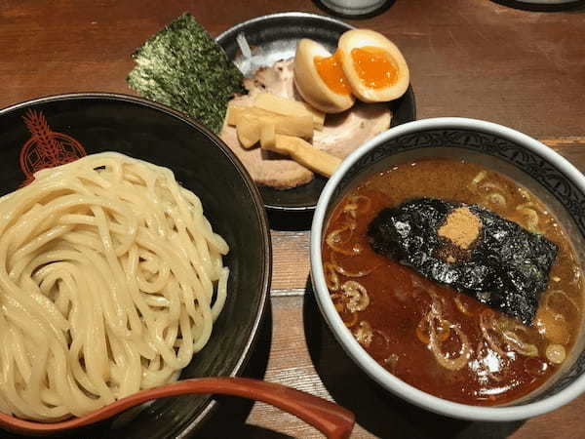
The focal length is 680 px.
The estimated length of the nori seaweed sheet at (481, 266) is ninety-eight millimetres.
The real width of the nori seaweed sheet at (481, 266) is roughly forty-five millimetres.
